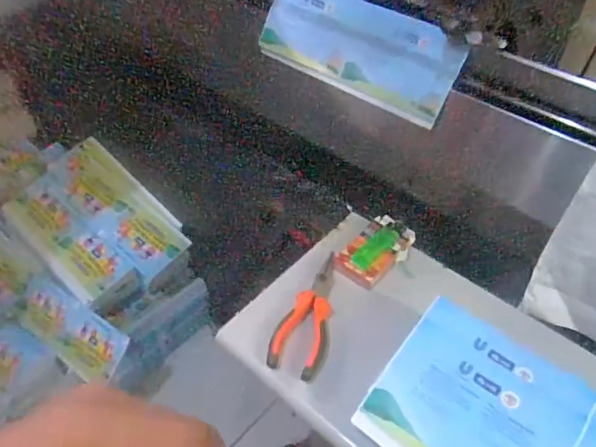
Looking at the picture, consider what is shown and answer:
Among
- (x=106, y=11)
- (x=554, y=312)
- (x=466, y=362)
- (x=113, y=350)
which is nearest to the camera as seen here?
(x=466, y=362)

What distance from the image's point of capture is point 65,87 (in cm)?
113.2

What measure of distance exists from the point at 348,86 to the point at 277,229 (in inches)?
15.49

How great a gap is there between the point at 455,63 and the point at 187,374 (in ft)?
2.859

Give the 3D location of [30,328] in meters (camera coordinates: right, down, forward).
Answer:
(-0.560, 0.220, 1.021)

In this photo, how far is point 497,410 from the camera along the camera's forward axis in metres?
0.395

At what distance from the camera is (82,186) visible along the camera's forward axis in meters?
1.048

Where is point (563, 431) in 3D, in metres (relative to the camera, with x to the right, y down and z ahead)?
(0.212, 0.166, 0.378)

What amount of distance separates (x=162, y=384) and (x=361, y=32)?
85.9cm

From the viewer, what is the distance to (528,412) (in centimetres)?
39.1

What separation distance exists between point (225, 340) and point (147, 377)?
0.675 metres

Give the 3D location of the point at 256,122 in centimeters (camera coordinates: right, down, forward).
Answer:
(-8.3, -20.2, 96.8)

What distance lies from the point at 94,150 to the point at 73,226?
180 mm

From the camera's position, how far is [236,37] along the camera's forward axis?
92.9 cm

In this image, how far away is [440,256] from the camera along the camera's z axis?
0.685 metres

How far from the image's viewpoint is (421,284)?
56.0 cm

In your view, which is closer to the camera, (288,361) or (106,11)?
(288,361)

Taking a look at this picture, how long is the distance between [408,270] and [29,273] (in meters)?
0.843

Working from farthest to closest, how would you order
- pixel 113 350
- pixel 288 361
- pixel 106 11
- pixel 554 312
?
1. pixel 106 11
2. pixel 113 350
3. pixel 554 312
4. pixel 288 361

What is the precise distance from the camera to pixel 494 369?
413 mm

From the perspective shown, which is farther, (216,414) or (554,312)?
(216,414)

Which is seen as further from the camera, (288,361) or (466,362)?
(288,361)

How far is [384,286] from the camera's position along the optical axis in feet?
1.813
